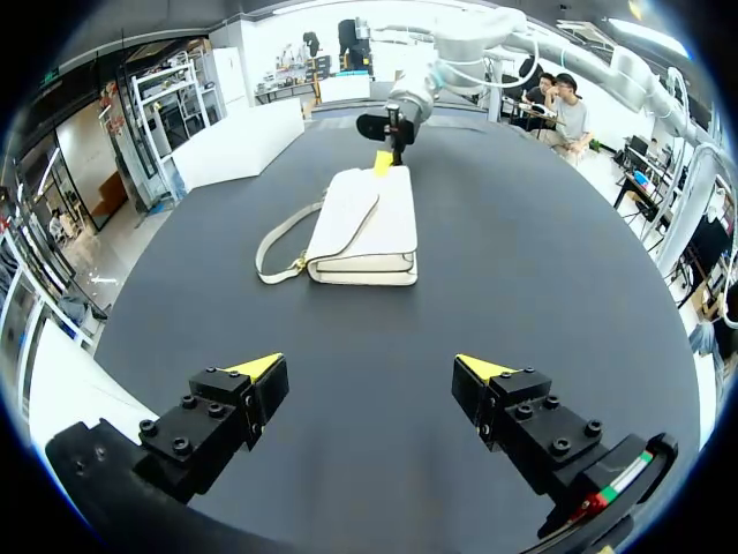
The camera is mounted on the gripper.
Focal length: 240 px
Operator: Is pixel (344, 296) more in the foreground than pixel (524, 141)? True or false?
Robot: true
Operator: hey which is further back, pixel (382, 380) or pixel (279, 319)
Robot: pixel (279, 319)
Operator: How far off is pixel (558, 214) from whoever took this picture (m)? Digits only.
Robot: 0.406
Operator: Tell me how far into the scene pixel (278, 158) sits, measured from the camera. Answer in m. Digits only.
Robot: 0.651
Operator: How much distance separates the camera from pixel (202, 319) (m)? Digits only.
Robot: 0.293
